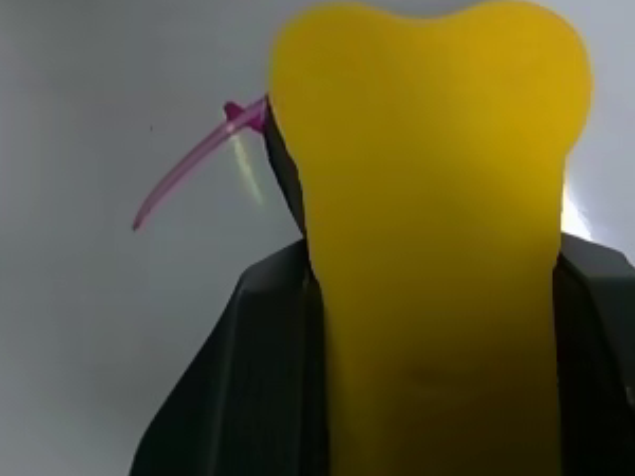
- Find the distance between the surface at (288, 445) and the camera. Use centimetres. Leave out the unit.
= 6.5
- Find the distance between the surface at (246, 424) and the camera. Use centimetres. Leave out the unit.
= 6.7
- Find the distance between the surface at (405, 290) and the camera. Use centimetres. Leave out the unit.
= 8.1
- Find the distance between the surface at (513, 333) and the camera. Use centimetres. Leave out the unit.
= 8.1
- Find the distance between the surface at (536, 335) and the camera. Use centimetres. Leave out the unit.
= 8.2
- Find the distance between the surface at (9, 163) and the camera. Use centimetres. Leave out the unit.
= 10.5
